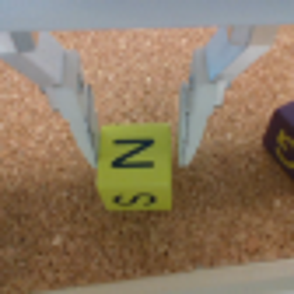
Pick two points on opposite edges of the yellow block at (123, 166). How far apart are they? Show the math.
Physical span ≈ 3.3 cm
Opposite edges: (99, 166), (169, 166)
Span in the image = 169 - 99 = 70 px
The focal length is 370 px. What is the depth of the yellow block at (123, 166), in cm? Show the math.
Depth = focal length · physical span / span in the image = 370 · 3.3 / 70 = 17.4 cm
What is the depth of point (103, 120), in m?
0.229
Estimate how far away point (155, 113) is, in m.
0.229
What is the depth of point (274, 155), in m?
0.204
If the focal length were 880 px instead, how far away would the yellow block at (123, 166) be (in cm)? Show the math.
Depth = focal length · physical span / span in the image = 880 · 3.3 / 70 = 41.5 cm
